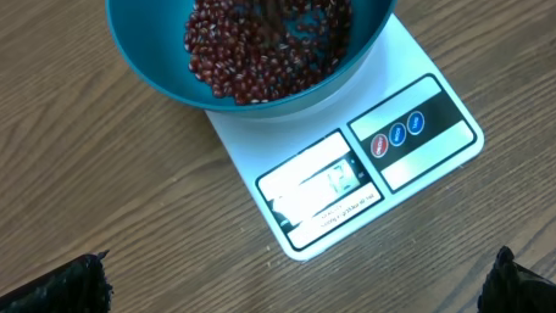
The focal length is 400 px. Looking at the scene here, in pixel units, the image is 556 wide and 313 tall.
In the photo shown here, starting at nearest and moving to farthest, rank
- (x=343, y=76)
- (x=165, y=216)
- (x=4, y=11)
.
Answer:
1. (x=343, y=76)
2. (x=165, y=216)
3. (x=4, y=11)

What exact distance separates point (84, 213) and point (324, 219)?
0.609 ft

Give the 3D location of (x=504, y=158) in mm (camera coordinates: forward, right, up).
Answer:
(259, 153, -2)

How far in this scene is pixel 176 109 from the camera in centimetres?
31.8

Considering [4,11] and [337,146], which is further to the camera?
[4,11]

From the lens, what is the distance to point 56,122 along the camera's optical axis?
33.8 cm

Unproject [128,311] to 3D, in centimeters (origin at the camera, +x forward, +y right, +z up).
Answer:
(28.8, -10.4, -10.8)

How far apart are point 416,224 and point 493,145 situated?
0.076 m

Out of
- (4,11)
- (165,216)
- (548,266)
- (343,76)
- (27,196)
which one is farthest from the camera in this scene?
(4,11)

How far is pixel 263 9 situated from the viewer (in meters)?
0.270

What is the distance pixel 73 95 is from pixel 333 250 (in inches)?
9.81

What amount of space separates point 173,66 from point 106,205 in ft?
0.411

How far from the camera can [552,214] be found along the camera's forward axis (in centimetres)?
24.5

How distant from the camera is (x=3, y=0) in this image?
1.259 feet

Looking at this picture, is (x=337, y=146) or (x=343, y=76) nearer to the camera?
(x=343, y=76)

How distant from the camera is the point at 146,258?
0.294m

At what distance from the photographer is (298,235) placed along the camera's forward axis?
0.851 ft

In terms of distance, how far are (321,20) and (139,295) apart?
0.230m

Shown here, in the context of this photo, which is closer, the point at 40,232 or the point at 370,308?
the point at 370,308

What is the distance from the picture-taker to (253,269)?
277mm

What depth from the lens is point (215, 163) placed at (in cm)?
30.0

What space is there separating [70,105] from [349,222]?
0.820 ft

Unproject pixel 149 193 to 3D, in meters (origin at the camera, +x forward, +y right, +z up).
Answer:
(0.305, -0.096, -0.027)
